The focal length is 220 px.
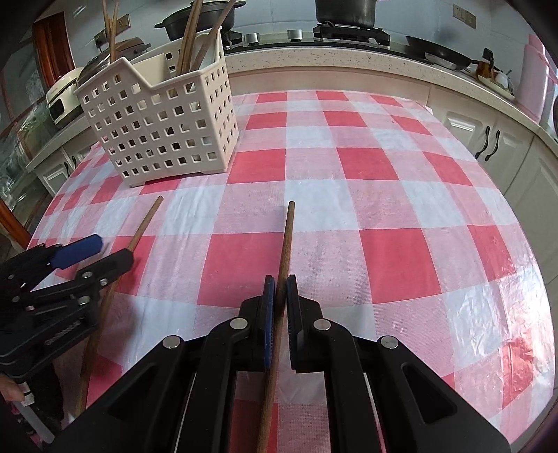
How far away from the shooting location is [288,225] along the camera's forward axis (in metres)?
0.156

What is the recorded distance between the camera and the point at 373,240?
0.146 metres

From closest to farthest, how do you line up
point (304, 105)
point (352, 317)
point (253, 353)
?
point (253, 353) → point (352, 317) → point (304, 105)

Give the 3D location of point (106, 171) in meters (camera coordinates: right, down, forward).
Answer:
(-0.293, -0.099, 0.266)

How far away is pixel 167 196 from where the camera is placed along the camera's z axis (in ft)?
0.648

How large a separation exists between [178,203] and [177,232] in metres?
0.038

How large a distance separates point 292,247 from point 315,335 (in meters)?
0.080

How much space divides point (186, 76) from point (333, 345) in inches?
7.51

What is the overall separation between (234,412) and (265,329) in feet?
0.217

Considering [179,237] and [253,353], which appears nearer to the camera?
[253,353]

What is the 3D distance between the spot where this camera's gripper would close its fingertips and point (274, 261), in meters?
0.022

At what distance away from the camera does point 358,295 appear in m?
0.124

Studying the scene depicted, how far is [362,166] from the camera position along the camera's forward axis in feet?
0.651

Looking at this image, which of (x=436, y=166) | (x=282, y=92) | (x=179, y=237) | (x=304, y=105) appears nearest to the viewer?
(x=179, y=237)

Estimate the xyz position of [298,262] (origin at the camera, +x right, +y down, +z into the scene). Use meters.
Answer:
(0.012, 0.021, 0.142)

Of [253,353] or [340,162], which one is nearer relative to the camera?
[253,353]

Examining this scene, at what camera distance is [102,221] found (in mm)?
190

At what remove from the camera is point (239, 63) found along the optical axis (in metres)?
0.313

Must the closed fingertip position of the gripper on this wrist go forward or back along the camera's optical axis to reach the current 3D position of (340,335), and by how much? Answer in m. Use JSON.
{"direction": "back", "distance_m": 0.059}

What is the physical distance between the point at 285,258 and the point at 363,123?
0.235 metres

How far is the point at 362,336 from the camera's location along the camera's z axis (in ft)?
0.353

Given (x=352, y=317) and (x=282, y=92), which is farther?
(x=282, y=92)

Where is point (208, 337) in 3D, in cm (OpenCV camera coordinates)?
(-2.6, 3.9, 6.8)

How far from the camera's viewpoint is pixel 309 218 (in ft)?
0.535

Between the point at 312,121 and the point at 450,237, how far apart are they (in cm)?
22.4

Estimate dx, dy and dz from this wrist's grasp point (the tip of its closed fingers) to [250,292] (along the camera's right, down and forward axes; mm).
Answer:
(-20, 3, 2)

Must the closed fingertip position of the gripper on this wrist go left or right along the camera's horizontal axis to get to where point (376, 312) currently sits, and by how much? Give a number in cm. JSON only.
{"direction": "right", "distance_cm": 5.7}
